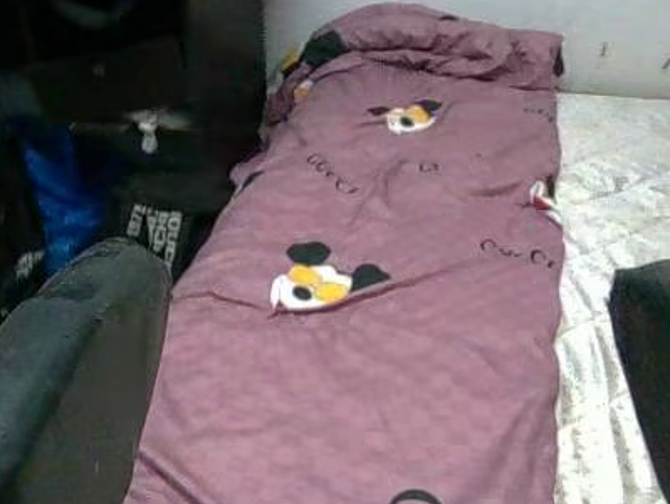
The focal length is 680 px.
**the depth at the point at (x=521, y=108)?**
1149 millimeters or so.

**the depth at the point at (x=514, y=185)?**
924 millimeters or so.

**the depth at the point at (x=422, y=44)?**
1258 millimeters or so.

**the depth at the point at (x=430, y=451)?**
556 millimeters or so.

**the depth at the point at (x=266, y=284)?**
762 millimeters or so.

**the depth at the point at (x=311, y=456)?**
554 millimeters or so.

